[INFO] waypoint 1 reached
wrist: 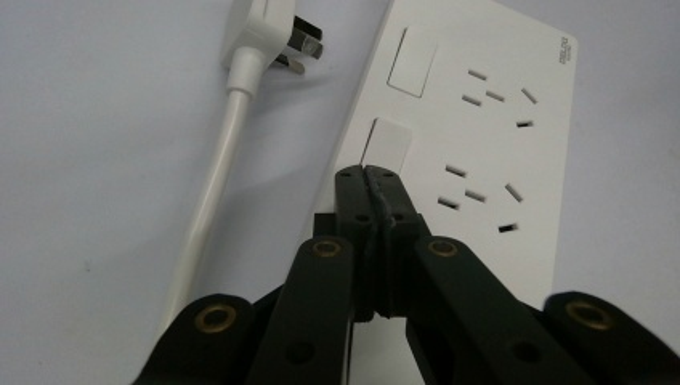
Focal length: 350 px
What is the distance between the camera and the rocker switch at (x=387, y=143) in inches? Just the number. 4.8
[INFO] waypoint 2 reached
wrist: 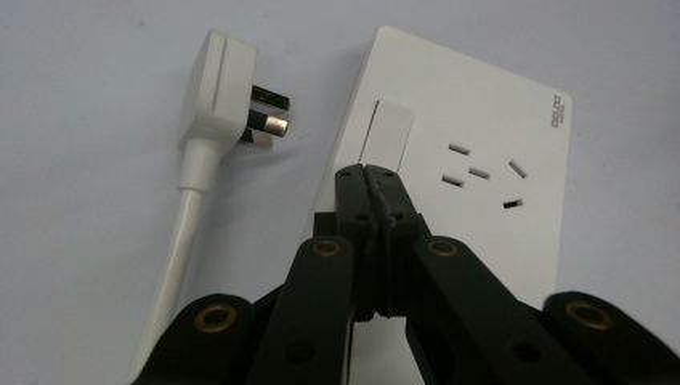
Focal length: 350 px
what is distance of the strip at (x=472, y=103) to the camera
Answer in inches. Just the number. 5.2
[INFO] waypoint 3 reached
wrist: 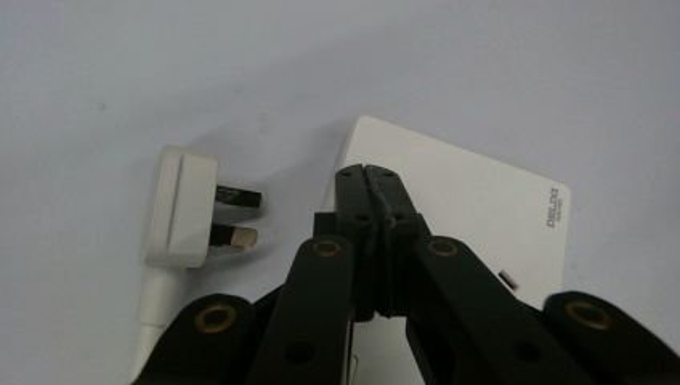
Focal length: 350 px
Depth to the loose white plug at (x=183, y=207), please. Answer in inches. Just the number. 3.9
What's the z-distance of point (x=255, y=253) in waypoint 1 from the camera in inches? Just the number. 5.1
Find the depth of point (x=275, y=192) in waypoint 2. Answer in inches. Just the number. 5.4
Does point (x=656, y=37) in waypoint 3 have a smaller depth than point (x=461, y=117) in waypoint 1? No.
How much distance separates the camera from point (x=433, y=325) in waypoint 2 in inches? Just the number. 2.6
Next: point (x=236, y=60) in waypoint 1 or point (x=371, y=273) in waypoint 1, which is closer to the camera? point (x=371, y=273) in waypoint 1
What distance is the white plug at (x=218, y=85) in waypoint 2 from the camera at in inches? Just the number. 4.3
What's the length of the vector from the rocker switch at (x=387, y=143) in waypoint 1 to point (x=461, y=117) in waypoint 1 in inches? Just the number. 1.3
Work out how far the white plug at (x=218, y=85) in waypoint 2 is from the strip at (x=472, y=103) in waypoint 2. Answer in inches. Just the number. 3.6
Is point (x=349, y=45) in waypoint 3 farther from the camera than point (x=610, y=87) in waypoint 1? No.
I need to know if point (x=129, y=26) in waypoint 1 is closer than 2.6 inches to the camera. No.
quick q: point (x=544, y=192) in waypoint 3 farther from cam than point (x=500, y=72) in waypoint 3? No.
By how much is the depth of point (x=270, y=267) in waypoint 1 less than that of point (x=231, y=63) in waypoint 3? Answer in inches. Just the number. 0.8
